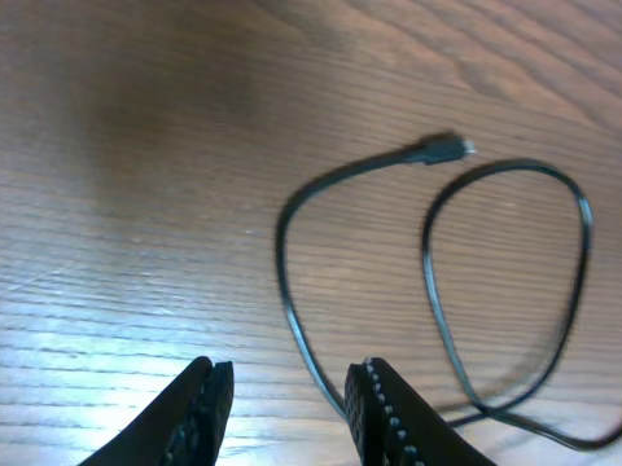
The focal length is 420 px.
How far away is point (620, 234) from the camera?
26.8 centimetres

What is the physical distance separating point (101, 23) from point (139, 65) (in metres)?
0.019

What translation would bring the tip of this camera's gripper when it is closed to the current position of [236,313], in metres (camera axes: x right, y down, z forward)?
(-0.027, 0.001, 0.086)

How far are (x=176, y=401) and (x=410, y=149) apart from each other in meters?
0.166

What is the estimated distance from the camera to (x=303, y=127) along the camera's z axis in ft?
0.599

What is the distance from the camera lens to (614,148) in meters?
0.257

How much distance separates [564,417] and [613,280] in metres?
0.092

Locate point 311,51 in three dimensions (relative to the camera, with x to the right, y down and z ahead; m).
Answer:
(0.000, -0.078, 0.180)

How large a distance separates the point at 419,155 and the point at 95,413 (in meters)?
0.180

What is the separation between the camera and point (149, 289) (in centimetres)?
16.6

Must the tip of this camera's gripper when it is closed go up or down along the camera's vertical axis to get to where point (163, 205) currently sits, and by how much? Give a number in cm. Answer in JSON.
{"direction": "up", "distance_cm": 4.5}

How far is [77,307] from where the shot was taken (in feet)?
0.513

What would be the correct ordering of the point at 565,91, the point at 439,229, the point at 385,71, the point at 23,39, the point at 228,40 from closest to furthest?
the point at 23,39
the point at 228,40
the point at 385,71
the point at 439,229
the point at 565,91

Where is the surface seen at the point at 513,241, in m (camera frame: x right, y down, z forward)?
(0.111, 0.005, 0.236)

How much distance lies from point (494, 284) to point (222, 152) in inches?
6.38

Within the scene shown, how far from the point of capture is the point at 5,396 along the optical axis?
0.493 feet

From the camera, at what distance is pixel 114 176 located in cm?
15.6

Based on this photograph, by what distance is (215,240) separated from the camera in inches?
6.84

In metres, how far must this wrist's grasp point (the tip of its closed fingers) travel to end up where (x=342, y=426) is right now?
0.130

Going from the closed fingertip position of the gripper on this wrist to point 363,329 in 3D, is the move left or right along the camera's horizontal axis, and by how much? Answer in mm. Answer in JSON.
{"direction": "right", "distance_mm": 31}

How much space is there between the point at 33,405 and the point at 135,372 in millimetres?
38

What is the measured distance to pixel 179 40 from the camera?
0.524ft

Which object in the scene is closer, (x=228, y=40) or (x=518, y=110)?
(x=228, y=40)

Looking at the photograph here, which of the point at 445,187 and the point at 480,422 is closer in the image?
the point at 445,187

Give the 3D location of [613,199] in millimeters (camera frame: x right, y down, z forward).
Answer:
(184, -20, 263)

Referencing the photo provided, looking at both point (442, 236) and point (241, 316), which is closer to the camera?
point (241, 316)

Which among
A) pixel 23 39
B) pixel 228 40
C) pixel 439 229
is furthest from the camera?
pixel 439 229
